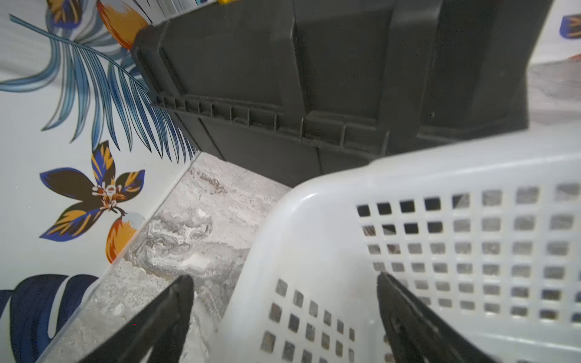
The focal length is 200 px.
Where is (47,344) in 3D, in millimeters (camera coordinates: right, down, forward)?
(-266, 181, 227)

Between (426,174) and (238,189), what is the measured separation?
24.4 cm

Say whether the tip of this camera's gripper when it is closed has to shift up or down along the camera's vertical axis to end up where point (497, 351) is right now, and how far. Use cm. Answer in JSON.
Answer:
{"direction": "down", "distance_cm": 4.6}

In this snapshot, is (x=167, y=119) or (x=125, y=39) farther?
(x=167, y=119)

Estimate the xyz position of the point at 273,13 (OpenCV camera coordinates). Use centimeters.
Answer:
(-0.8, -10.0, 13.7)

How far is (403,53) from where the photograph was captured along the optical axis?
95mm

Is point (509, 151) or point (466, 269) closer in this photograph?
point (509, 151)

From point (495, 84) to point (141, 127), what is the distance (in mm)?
403

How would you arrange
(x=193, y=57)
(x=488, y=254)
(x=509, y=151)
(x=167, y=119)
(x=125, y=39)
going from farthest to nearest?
(x=167, y=119)
(x=125, y=39)
(x=193, y=57)
(x=488, y=254)
(x=509, y=151)

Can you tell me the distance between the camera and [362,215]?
0.381 ft

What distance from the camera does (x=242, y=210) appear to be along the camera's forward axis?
0.864 ft

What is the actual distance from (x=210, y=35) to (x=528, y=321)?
28.4cm

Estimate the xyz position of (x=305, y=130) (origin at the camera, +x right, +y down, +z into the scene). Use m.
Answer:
(0.016, -0.032, 0.172)

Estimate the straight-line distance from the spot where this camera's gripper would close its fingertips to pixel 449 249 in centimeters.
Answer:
8.5

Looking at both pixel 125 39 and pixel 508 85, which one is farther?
pixel 125 39

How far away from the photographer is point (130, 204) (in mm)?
314

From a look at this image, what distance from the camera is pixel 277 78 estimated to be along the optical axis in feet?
0.507

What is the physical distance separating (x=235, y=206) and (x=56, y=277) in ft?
0.735

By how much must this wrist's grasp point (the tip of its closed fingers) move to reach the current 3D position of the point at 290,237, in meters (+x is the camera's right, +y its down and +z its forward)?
(0.002, -0.017, 0.016)

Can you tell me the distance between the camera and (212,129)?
11.12 inches

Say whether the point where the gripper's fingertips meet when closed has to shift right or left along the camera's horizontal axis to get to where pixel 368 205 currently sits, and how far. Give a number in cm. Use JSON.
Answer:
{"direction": "right", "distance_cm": 4.3}

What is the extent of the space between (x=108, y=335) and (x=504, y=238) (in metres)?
0.328

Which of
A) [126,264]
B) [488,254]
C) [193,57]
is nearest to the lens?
[488,254]

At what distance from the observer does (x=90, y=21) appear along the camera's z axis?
0.873 feet

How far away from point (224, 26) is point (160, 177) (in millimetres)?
278

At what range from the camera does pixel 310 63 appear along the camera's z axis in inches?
5.42

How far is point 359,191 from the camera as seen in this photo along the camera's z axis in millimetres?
104
